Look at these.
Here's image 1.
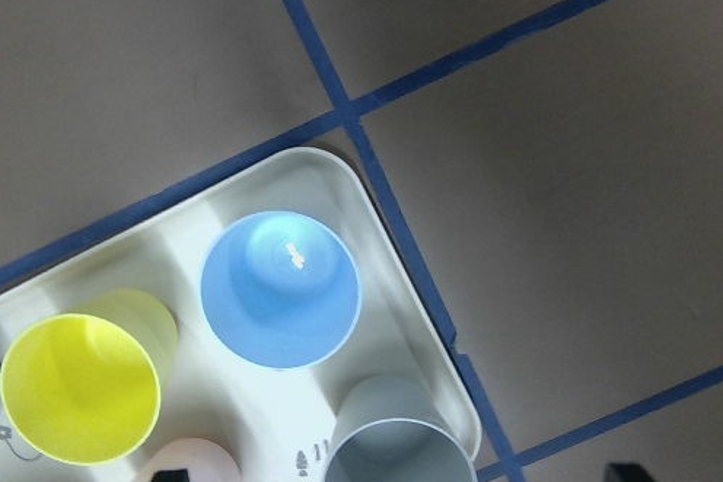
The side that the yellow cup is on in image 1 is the left.
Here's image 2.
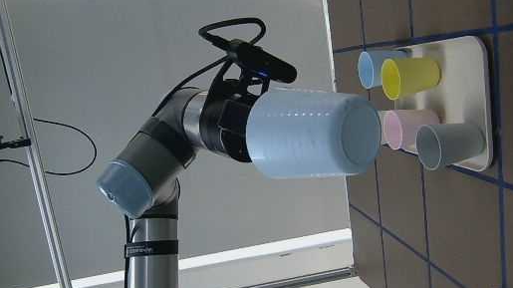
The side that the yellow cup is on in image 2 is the right.
